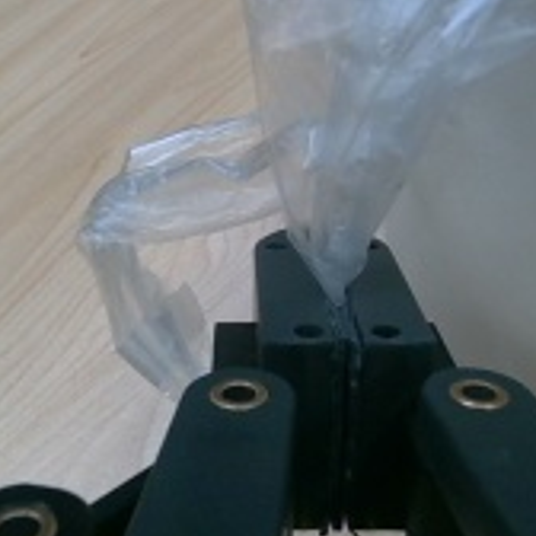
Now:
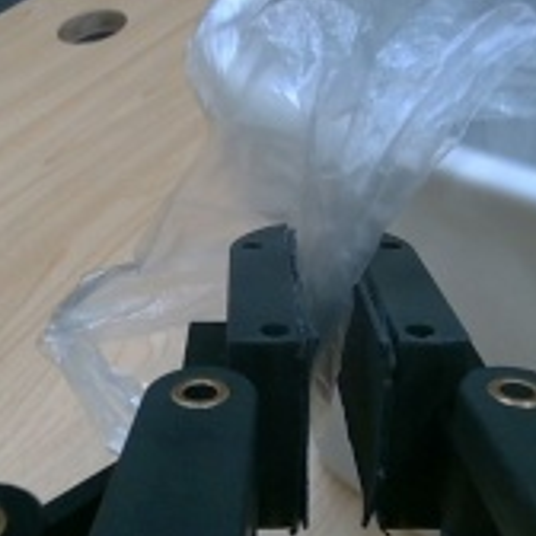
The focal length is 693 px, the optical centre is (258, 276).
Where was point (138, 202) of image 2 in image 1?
[187, 95]
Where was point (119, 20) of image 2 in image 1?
out of view
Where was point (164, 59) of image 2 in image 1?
out of view
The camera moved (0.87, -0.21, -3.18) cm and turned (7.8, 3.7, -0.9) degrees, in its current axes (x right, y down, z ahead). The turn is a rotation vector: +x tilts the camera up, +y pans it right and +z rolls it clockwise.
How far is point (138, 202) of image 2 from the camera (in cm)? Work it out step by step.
In image 1: (187, 95)
Lens distortion: small
Without the rotation = (187, 95) rotated by (-7.8, -3.7, 0.9) degrees = (146, 190)
Disparity in y = 190 − 202 = -12 px
Pixels from centre = 190 − 276 = -86 px
Depth = (focal length × move down − pixels from centre × move ahead) ÷ disparity = (693 × (-0.21) − (-86) × (-3.18)) ÷ (-12) = (-145.53 − 273.48) ÷ (-12) = -419.01 ÷ (-12) = 34.9 cm
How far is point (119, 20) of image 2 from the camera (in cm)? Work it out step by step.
In image 1: out of view, so can't triangulate
Estimated depth ≈ 48.5 cm
